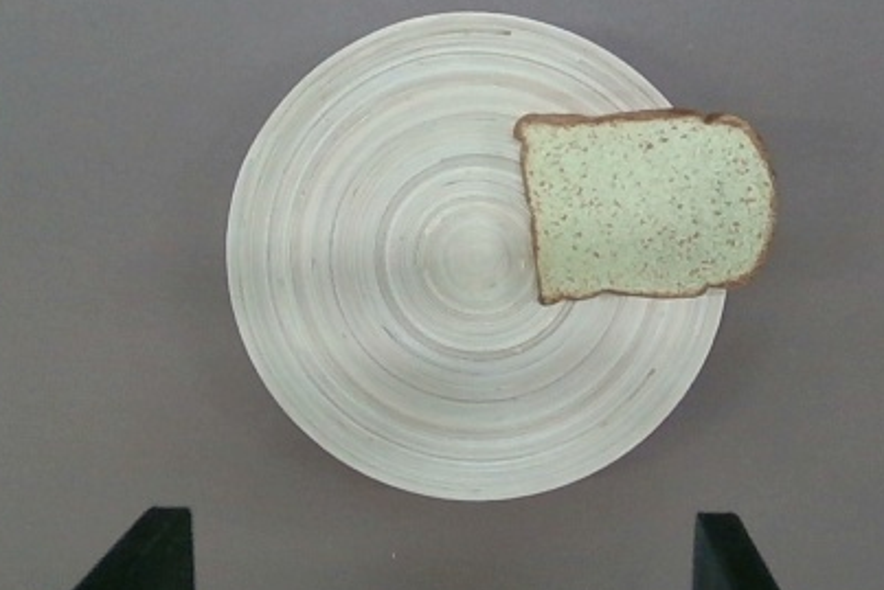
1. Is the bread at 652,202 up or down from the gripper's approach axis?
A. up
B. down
A.
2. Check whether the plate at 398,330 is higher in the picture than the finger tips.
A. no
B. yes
B.
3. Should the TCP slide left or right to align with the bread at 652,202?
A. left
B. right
B.
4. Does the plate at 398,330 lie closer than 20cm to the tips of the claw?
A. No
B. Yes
A.
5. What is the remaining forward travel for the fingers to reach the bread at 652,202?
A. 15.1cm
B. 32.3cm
B.
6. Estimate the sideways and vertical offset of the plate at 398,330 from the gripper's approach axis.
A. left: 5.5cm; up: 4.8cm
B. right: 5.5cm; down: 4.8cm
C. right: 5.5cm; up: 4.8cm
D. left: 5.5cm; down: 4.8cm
D.
